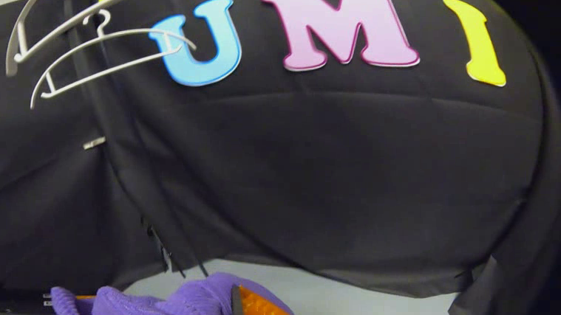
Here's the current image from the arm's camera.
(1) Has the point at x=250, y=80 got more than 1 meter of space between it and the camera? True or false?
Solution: False.
